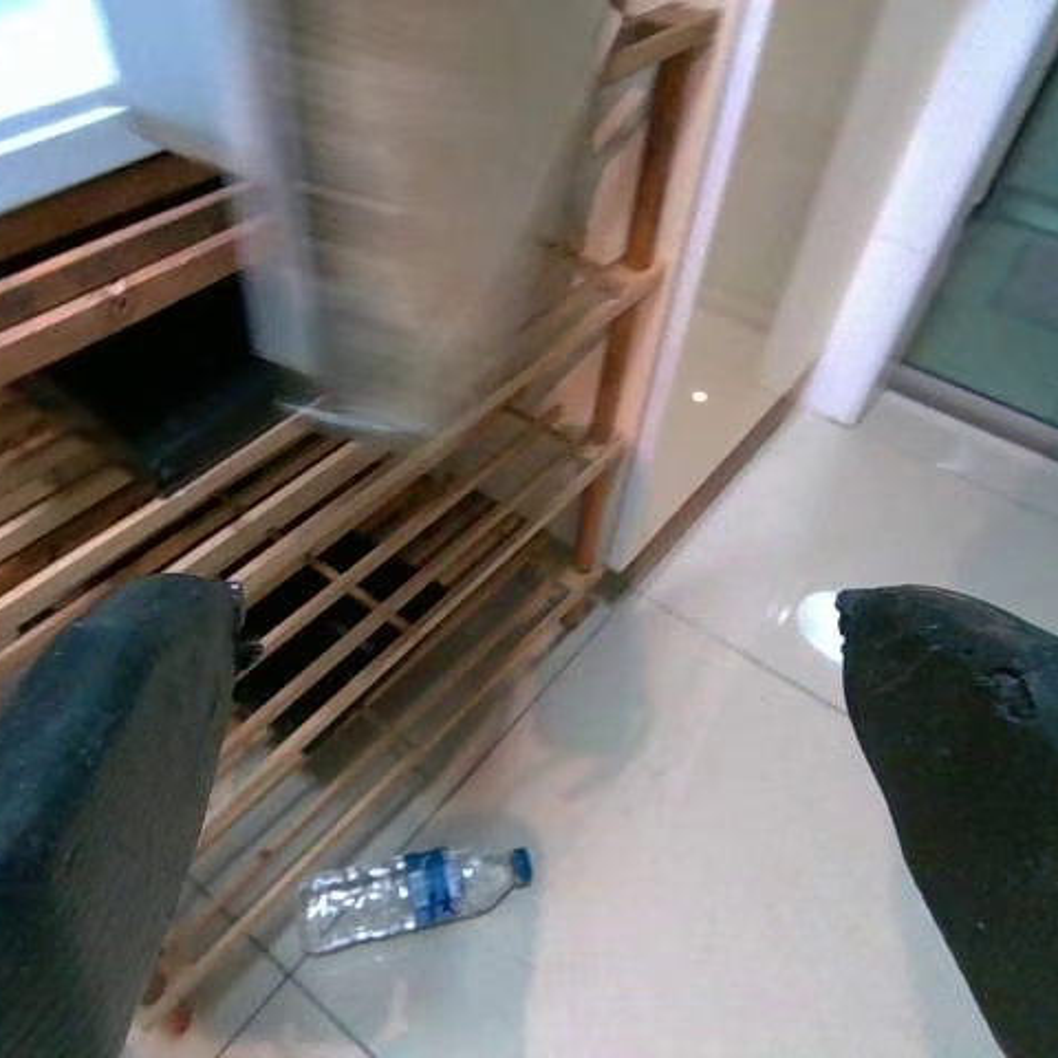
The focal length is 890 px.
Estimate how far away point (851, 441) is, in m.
1.24
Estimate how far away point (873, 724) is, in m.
0.09
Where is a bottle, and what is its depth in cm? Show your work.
Position in the image: (411, 891)
Endpoints: (296, 920), (533, 861)
Size in the image = sqrt((533 - 296)**2 + (920 - 861)**2) = 244 px
Real size ~ 21.4 cm
Distance = focal length * real size / size in the image = 890 * 21.4 / 244 = 78.1 cm
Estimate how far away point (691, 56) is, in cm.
59.6
